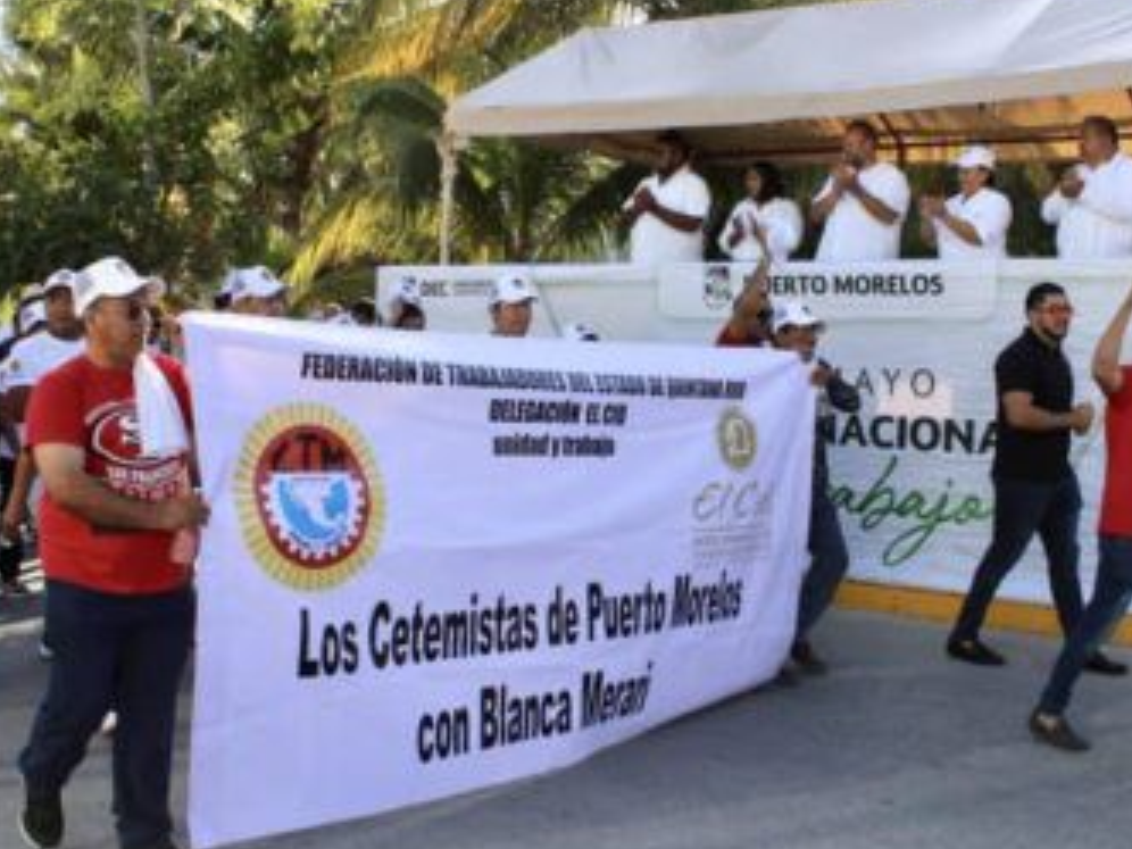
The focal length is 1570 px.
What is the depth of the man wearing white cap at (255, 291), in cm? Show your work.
Edge pixels: (225, 291), (286, 291)
Real size ≈ 31.2 cm
Size in the image = 286 − 225 = 61 px
Depth = focal length × real size / size in the image = 1570 × 31.2 / 61 = 803.0 cm
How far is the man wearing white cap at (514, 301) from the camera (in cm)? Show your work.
Edge pixels: (514, 272), (514, 337)
Real size ≈ 33.1 cm
Size in the image = 337 − 272 = 65 px
Depth = focal length × real size / size in the image = 1570 × 33.1 / 65 = 799.5 cm
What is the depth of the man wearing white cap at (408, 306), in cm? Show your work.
Edge pixels: (405, 276), (405, 330)
Real size ≈ 33.0 cm
Size in the image = 330 − 276 = 54 px
Depth = focal length × real size / size in the image = 1570 × 33.0 / 54 = 959.4 cm
